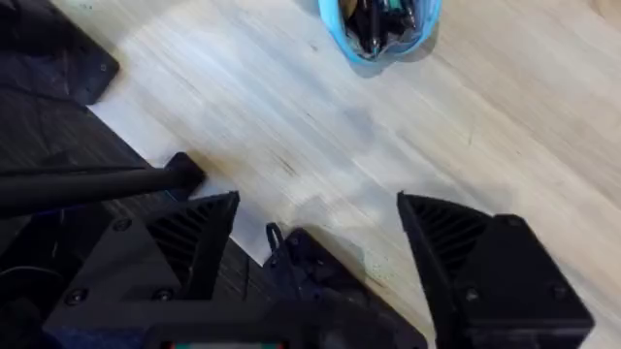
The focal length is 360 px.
### how far apart the point at (7, 237) and the bag @ (378, 24)
[millimetres]
1669

### Need the farther of the point at (7, 237) and the point at (564, 247) from the camera.
point at (7, 237)

### what depth is the bag @ (378, 24) at
[millimetres]
367

### Has the point at (582, 189) got more than 480 millimetres of space between it and the camera?
No.

### How much distance separates the camera from the point at (314, 106), in millimetres?
413

